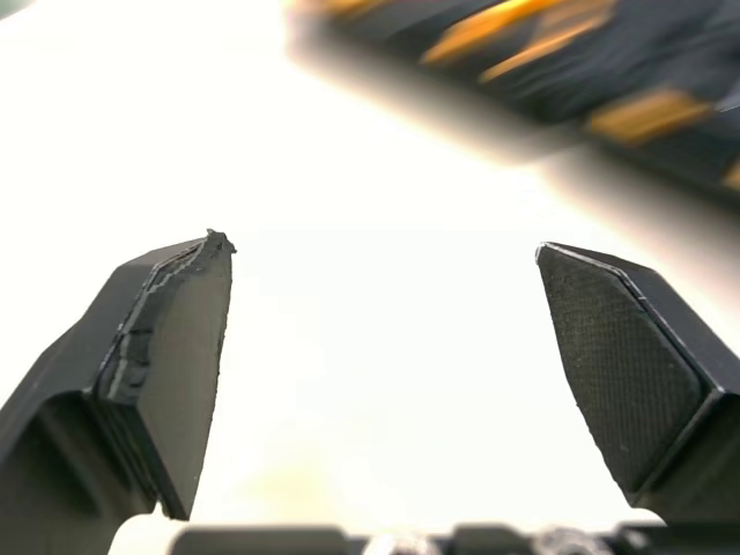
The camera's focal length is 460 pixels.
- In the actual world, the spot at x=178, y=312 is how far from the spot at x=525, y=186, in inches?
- 6.8 inches
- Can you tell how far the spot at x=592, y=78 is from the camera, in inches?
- 8.0 inches
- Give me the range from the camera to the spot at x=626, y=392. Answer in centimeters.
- 7.0 centimeters
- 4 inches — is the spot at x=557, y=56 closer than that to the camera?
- no
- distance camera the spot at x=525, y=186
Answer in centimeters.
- 20.2 centimeters
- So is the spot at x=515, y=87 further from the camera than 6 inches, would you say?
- yes
